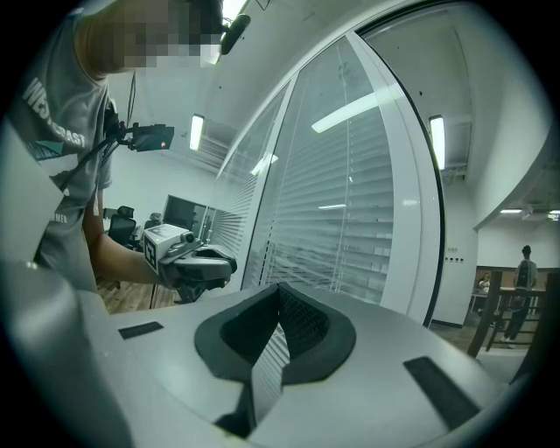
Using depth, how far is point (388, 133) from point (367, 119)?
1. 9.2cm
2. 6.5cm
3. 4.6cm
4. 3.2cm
2. 6.5cm
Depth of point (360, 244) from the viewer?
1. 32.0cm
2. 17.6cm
2. 17.6cm
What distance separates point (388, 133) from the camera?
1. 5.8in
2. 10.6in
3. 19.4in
1. 5.8in
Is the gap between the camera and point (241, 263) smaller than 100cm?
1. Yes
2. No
1. Yes
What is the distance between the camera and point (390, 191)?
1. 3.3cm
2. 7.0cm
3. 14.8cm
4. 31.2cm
3. 14.8cm
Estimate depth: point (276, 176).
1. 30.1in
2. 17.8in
2. 17.8in
